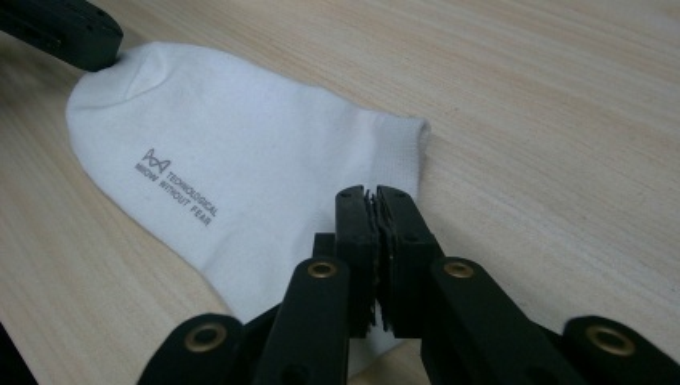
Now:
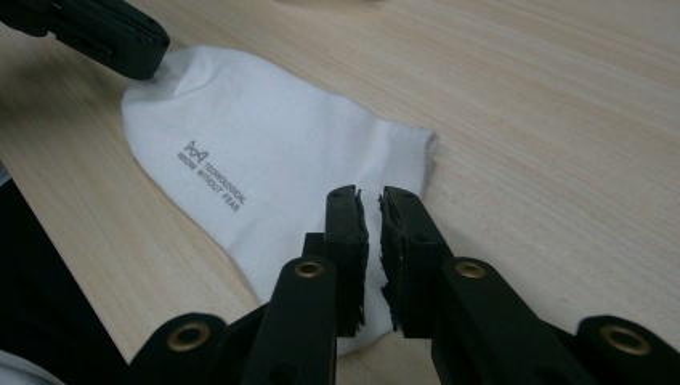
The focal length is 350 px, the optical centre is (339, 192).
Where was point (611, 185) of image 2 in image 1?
[574, 176]
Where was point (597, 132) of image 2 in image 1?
[559, 119]
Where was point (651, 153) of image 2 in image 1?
[615, 139]
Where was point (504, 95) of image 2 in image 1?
[461, 83]
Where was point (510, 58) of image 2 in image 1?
[468, 43]
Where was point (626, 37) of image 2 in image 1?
[586, 16]
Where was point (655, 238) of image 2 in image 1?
[619, 232]
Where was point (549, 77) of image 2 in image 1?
[508, 62]
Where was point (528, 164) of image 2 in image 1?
[487, 157]
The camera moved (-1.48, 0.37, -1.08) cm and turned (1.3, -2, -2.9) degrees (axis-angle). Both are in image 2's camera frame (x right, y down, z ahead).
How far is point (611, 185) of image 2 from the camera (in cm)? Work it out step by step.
Match in image 1: (574, 176)
Lens distortion: small
With the camera's turn undone = (574, 176) rotated by (-1.3, 2, 2.9) degrees = (592, 196)
Shift in x = 592 − 611 = -19 px
Pixels from centre = 592 − 339 = 253 px
Depth = (focal length × move right − pixels from centre × move ahead) / shift = (350 × (-1.48) − 253 × (-1.08)) / (-19) = (-518 − (-273.24)) / (-19) = -244.76 / (-19) = 12.9 cm
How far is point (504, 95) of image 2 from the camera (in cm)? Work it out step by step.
Match in image 1: (461, 83)
Lens distortion: small
With the camera's turn undone = (461, 83) rotated by (-1.3, 2, 2.9) degrees = (479, 97)
Shift in x = 479 − 504 = -25 px
Pixels from centre = 479 − 339 = 140 px
Depth = (focal length × move right − pixels from centre × move ahead) / shift = (350 × (-1.48) − 140 × (-1.08)) / (-25) = (-518 − (-151.2)) / (-25) = -366.8 / (-25) = 14.7 cm
